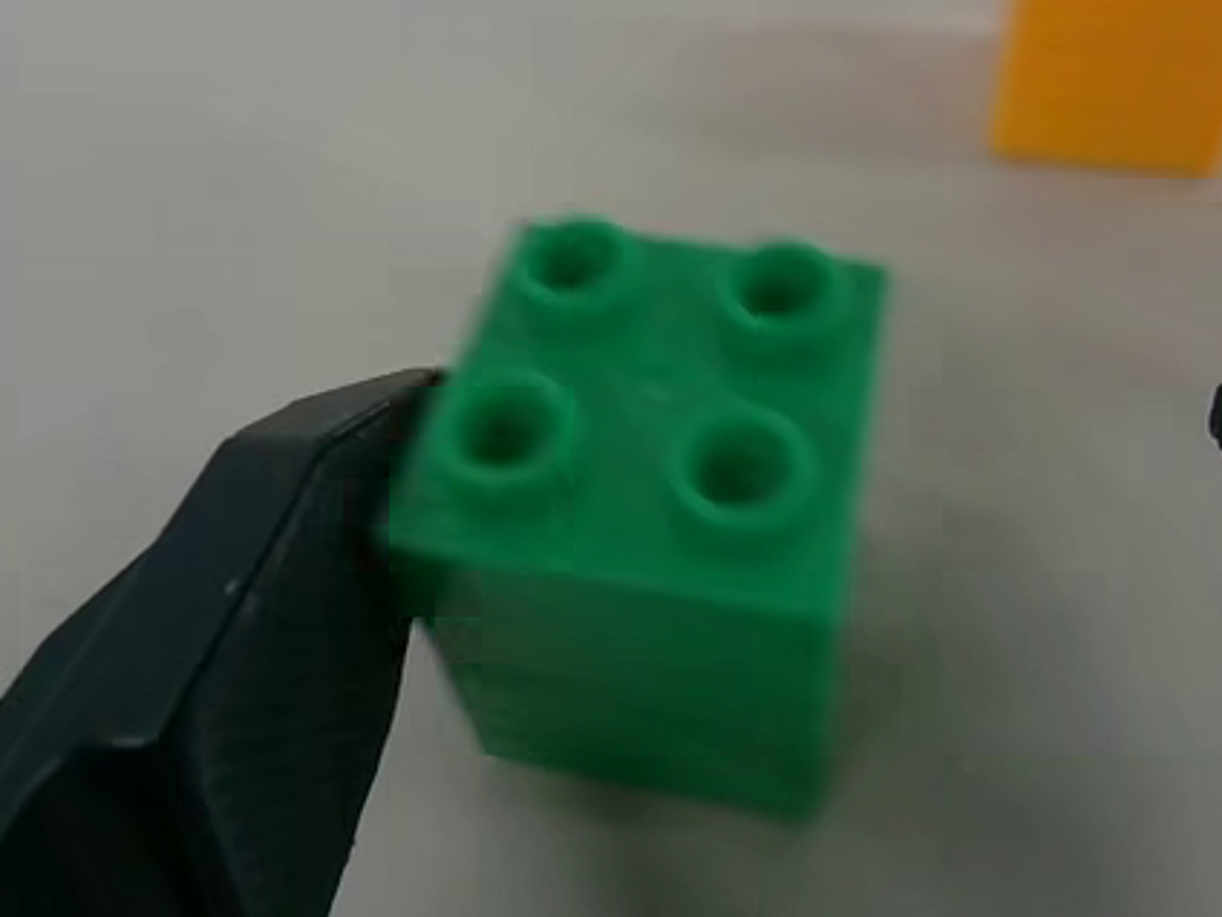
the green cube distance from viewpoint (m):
0.08
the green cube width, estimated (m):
0.03
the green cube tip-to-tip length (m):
0.05
